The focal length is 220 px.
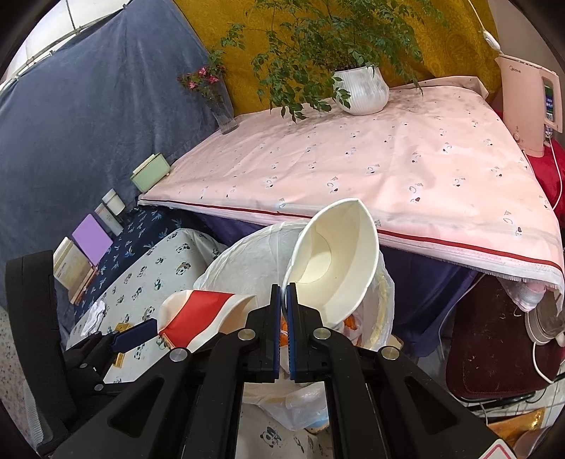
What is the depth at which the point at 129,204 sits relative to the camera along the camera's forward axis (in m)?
0.937

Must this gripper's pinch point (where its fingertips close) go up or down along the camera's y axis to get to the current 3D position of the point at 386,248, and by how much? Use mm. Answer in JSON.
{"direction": "up", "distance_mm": 23}

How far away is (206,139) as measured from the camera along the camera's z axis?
107.6 cm

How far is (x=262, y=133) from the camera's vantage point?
0.694 m

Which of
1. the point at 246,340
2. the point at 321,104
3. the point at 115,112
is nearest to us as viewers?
the point at 246,340

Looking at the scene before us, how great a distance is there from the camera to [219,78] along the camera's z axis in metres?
0.845

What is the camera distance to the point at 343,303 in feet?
0.472

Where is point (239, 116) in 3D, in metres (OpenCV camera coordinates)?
(-0.261, -0.703, 1.114)

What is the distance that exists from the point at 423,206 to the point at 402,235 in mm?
48

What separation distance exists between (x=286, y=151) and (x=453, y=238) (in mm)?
410

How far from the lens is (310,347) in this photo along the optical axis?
7.5 centimetres

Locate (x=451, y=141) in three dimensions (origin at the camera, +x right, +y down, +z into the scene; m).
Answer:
(0.310, -0.178, 0.287)

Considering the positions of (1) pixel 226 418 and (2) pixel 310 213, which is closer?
(1) pixel 226 418

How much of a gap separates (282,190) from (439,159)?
0.885ft

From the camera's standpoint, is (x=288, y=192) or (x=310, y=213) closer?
(x=310, y=213)

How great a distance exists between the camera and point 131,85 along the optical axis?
2.288 ft

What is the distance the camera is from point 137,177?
80.2 cm

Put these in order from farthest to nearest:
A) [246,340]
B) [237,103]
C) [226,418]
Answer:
[237,103]
[246,340]
[226,418]

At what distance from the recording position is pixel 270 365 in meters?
0.067

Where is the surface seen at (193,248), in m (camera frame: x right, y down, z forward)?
(-0.205, 0.025, 0.465)

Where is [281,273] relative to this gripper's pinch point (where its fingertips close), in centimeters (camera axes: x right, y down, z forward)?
(-0.6, 2.6, 25.1)

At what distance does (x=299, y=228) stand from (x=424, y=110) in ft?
1.544

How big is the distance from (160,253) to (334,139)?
0.490 m

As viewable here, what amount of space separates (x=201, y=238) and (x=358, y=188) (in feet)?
1.422

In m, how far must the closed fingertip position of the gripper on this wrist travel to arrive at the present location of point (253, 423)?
0.173

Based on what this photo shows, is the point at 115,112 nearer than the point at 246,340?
No

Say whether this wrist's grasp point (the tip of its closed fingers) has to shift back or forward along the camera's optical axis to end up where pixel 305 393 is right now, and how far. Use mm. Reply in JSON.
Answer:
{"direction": "forward", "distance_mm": 27}
